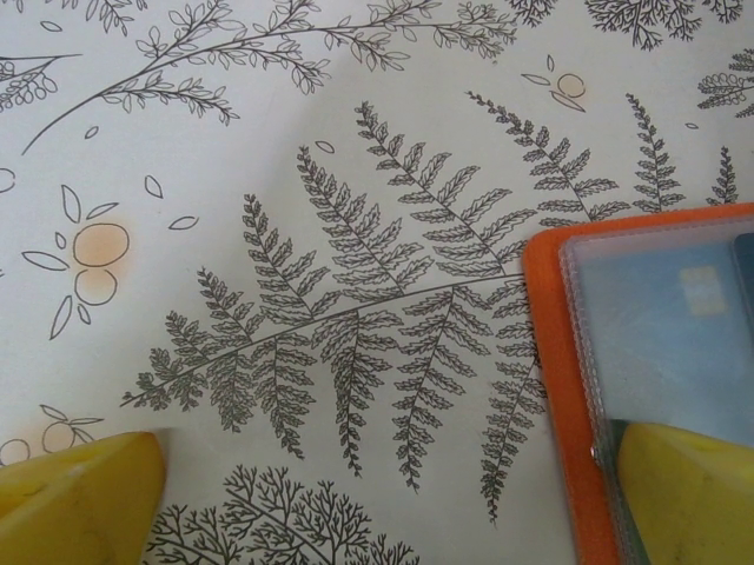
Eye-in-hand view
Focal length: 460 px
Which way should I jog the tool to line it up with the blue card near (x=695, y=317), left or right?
right
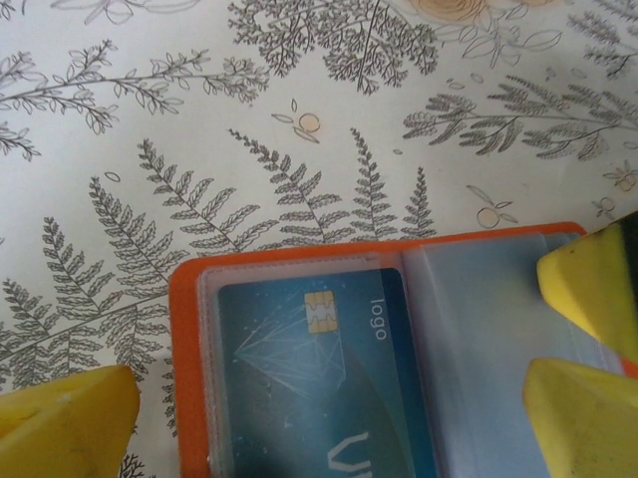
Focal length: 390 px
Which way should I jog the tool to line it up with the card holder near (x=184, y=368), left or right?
left
